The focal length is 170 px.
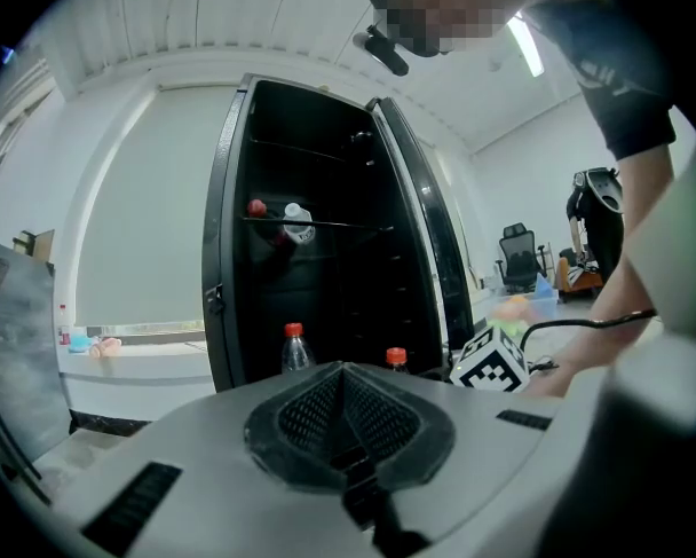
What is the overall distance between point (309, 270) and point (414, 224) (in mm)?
328

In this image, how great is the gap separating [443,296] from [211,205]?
39.4 cm

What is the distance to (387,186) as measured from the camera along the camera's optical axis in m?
0.386

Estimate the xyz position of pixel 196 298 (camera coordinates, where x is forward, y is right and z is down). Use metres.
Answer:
(0.727, -0.798, 0.108)

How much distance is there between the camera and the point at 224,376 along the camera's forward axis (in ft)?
0.463

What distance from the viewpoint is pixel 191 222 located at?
75.9 cm

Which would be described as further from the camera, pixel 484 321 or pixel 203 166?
pixel 484 321

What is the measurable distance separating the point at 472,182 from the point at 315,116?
3061mm

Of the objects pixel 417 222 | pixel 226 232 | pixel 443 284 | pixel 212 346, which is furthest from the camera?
pixel 417 222

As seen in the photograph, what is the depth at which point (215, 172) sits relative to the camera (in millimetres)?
170

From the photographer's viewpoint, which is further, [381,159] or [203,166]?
[203,166]

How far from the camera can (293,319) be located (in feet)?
1.573

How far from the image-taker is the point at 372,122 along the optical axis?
0.398 metres

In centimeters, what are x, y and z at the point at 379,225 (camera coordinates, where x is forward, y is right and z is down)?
(41.7, 7.9, -13.4)

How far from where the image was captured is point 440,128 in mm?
2116

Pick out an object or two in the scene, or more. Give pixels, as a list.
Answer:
- soda cap (395, 355)

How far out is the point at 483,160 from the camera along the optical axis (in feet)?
7.856

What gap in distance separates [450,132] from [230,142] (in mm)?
3761
